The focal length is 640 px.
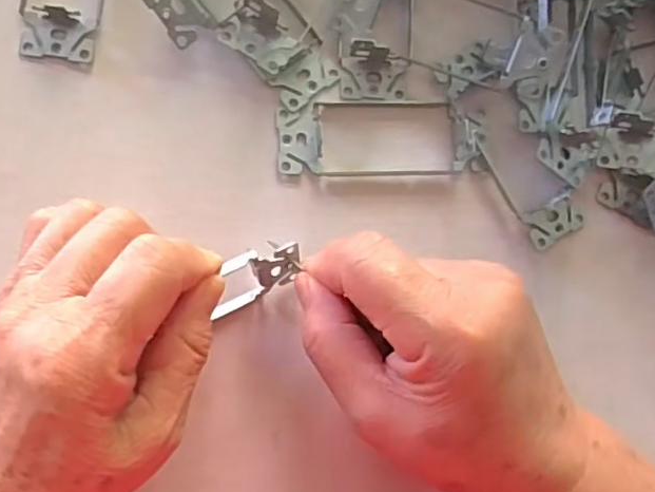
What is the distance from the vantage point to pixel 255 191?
0.996 feet

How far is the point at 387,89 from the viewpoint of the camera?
317 millimetres

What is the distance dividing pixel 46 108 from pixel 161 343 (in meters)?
0.131

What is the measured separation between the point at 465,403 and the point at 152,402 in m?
0.114

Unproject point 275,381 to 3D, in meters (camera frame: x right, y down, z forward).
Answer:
(-0.024, 0.063, 0.295)

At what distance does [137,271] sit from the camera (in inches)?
8.47

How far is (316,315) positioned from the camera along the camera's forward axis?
257 millimetres

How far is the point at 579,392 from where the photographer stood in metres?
0.317

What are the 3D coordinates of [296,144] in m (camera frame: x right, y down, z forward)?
(-0.015, -0.049, 0.306)

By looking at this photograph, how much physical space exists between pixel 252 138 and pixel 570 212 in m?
0.163

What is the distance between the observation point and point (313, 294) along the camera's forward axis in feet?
0.858

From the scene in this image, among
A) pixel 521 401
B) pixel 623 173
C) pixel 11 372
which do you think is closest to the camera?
pixel 11 372

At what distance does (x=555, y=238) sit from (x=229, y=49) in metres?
0.184

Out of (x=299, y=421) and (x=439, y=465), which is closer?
(x=439, y=465)

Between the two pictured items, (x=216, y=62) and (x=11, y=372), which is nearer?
(x=11, y=372)

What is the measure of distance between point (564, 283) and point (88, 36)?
0.258 metres

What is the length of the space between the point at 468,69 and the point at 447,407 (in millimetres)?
178

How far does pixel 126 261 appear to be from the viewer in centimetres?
21.8

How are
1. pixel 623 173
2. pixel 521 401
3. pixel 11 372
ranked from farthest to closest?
1. pixel 623 173
2. pixel 521 401
3. pixel 11 372

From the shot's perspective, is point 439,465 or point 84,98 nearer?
point 439,465

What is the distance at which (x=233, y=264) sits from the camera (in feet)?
0.865

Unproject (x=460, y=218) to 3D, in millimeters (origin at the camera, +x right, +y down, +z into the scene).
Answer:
(66, -14, 319)

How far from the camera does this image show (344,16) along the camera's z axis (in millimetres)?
310
